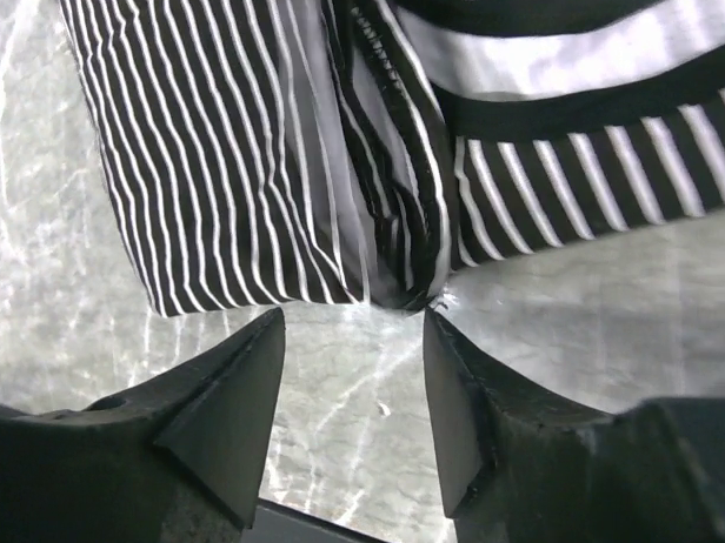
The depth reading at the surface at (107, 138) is 248 mm.
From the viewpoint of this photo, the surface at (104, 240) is 297 mm away.
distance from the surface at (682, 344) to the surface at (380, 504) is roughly 153 mm
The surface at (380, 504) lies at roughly 227 mm from the camera.
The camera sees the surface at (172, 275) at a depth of 236 mm.
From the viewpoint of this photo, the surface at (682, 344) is 146 mm away.
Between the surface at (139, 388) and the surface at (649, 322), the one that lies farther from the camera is the surface at (649, 322).
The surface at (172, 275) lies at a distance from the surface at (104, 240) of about 95 mm.
